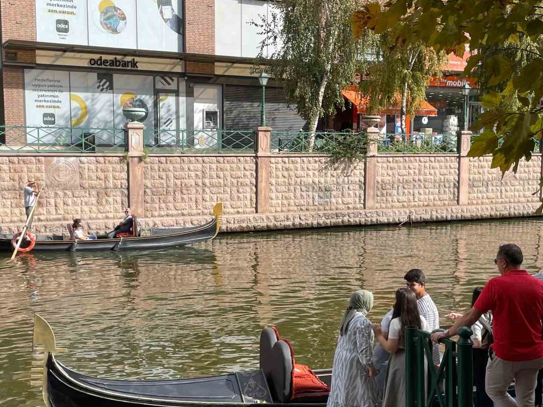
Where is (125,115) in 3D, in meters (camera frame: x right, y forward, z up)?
(-5.44, 26.51, 3.25)

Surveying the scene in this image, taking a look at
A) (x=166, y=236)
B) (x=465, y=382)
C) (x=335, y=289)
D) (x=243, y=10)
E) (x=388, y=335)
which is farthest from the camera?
(x=243, y=10)

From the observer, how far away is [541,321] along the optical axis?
5699 mm

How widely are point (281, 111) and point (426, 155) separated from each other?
791 cm

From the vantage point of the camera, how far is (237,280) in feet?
54.9

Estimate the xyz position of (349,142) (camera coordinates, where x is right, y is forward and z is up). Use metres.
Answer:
(2.99, 27.21, 2.33)

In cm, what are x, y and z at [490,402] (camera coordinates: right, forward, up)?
(199, 639, -181)

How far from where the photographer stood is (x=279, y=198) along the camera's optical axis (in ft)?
85.8

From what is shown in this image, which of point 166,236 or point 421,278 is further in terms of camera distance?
point 166,236

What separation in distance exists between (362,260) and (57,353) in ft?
34.2

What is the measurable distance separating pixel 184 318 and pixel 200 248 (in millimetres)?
8329

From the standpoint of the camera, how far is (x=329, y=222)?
1031 inches

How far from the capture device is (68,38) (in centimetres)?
2870

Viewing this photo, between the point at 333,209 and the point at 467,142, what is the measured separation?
709 cm

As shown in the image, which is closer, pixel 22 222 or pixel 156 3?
pixel 22 222

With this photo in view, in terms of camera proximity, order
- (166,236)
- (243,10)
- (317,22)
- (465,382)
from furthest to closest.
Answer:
(243,10) > (317,22) > (166,236) > (465,382)

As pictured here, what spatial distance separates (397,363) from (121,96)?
2610 centimetres

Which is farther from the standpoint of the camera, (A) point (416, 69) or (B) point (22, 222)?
(A) point (416, 69)

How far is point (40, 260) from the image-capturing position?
1889 centimetres

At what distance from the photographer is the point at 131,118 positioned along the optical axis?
81.9 feet

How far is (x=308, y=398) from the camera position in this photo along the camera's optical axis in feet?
23.0

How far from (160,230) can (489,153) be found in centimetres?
1766

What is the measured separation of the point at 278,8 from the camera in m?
29.6
